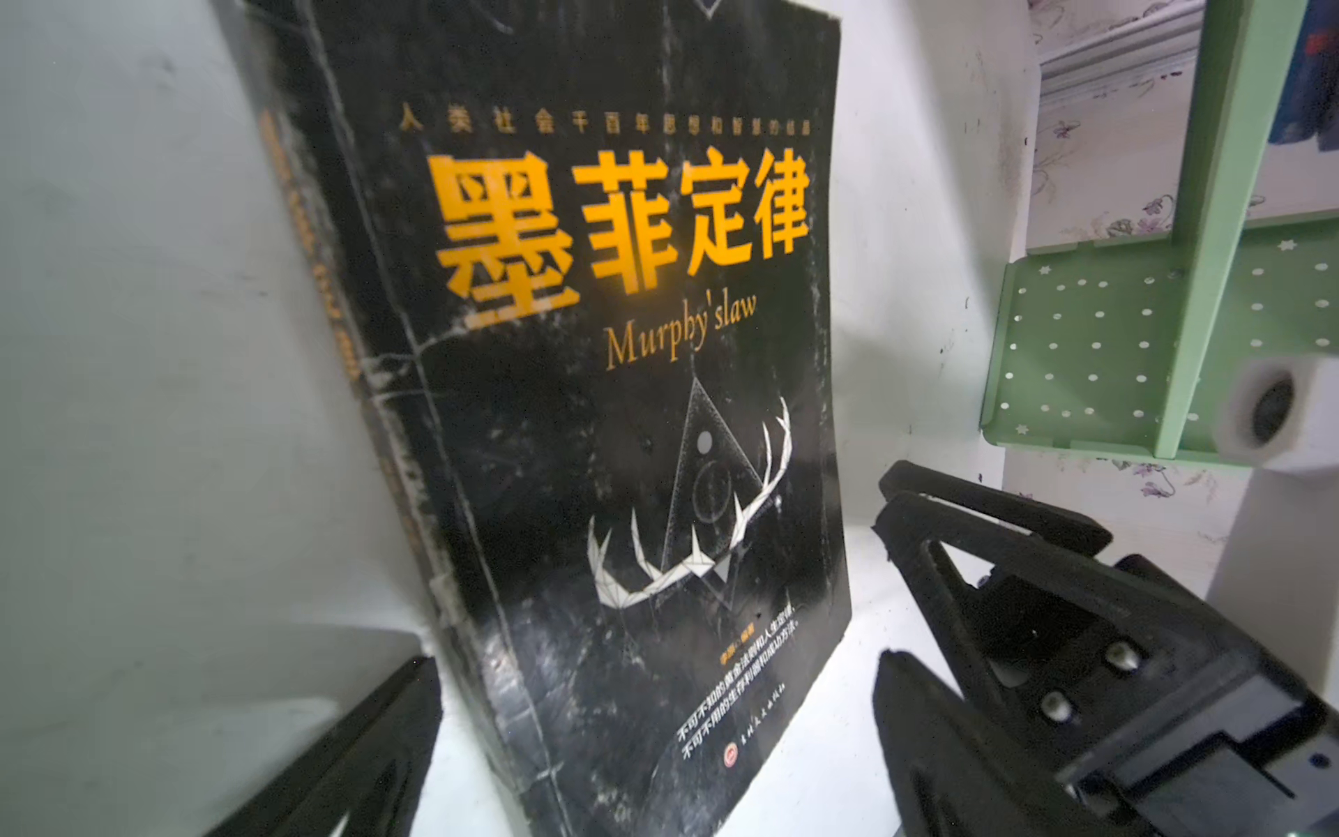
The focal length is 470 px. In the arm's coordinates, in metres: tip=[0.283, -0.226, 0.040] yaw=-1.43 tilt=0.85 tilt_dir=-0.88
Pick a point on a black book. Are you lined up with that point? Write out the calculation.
Black book: at (551, 172)
Going straight down, the gripper lands at: (595, 645)
Error right in the picture ≈ -0.012 m
Error up in the picture ≈ 0.095 m
Picture right, in the arm's axes = (cos(yaw), sin(yaw)) = (cos(-1.43), sin(-1.43)) = (0.140, -0.990)
Picture up, in the arm's axes = (-sin(yaw), cos(yaw)) = (0.990, 0.140)
Move = error right × picture right + error up × picture up = -0.012 × (0.140, -0.990) + 0.095 × (0.990, 0.140) = (0.092, 0.025) m
Target = tip + move = (0.283, -0.226) + (0.092, 0.025) = (0.375, -0.201) m
Distance to move = √(0.092² + 0.025²) = 0.095 m
Lined up (within 0.02 m)? 0.095 ≥ 0.02, so no
